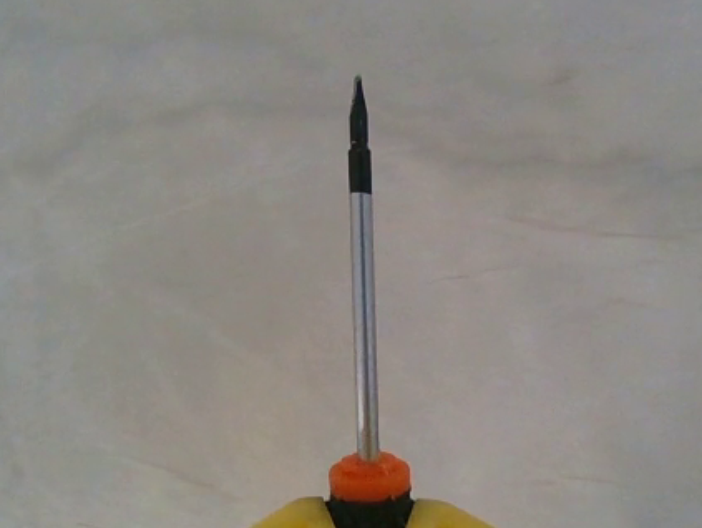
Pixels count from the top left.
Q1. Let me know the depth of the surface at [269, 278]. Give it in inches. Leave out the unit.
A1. 5.3

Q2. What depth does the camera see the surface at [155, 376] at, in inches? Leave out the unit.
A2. 5.2

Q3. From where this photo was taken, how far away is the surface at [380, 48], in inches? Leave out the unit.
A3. 5.3

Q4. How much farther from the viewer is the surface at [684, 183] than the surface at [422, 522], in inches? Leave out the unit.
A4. 2.4

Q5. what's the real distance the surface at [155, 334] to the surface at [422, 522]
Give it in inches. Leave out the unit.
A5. 2.9

